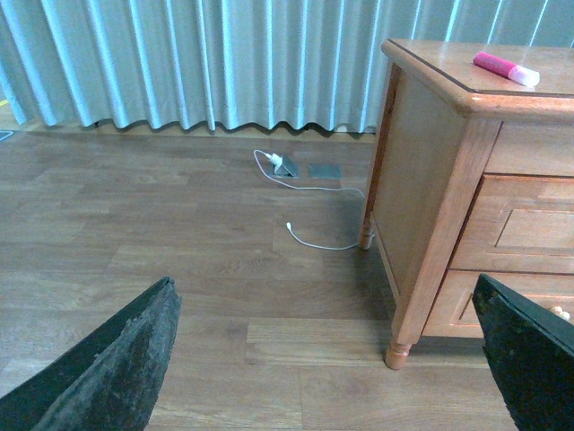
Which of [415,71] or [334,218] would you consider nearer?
[415,71]

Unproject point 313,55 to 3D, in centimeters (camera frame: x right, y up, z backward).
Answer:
(10.7, 66.6, -143.6)

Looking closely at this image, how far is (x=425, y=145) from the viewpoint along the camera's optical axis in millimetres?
513

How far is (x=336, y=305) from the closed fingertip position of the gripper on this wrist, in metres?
0.741

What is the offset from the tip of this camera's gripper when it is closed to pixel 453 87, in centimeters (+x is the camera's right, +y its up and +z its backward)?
(17.3, 16.5, -29.0)

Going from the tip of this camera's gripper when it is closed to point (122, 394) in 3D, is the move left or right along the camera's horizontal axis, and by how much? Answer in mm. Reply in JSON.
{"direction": "left", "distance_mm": 45}

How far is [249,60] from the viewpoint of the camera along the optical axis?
4.740 ft

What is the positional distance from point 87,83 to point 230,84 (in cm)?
58.3

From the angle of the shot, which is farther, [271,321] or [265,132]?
[265,132]

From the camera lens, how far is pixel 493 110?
366 millimetres

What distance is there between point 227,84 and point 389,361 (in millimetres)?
1210

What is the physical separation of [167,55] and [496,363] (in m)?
1.565

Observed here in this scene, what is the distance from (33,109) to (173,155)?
0.659 m

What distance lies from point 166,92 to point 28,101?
1.872ft

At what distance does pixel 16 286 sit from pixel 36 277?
0.141ft

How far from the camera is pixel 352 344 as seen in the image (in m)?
0.724

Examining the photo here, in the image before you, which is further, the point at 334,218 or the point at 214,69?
the point at 214,69

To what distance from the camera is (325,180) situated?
1.298 m

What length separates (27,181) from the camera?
120.1 cm

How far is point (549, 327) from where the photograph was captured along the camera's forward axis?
7.8cm

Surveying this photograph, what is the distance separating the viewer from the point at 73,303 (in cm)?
79.5

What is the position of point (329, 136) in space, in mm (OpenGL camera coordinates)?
(197, 391, -1653)

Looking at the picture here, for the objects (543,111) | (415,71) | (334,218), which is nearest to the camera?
(543,111)

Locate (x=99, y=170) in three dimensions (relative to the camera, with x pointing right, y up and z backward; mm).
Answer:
(-681, 183, -1290)

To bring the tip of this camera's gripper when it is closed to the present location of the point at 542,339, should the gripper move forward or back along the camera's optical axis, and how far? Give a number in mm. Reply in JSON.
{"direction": "back", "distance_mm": 27}

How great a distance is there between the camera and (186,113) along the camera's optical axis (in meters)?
1.521

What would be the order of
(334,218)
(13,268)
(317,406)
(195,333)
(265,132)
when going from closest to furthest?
(317,406), (195,333), (13,268), (334,218), (265,132)
